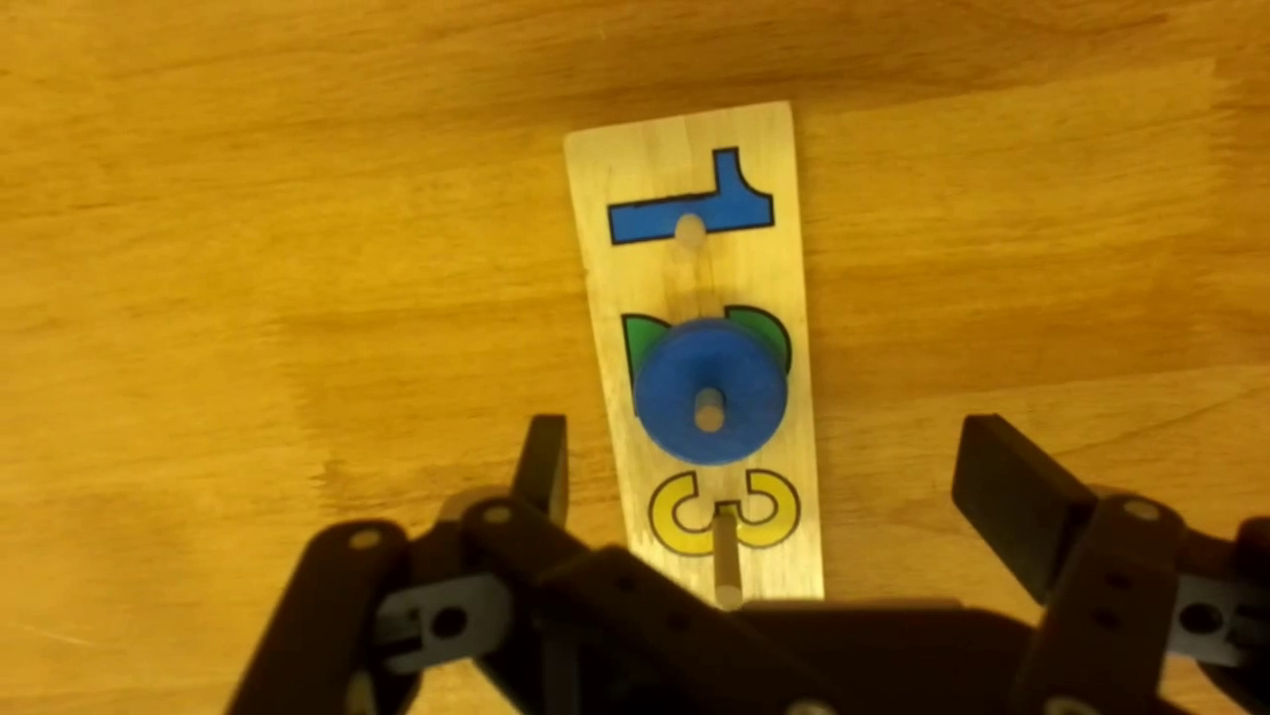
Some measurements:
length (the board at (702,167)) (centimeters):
11
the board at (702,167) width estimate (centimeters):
5
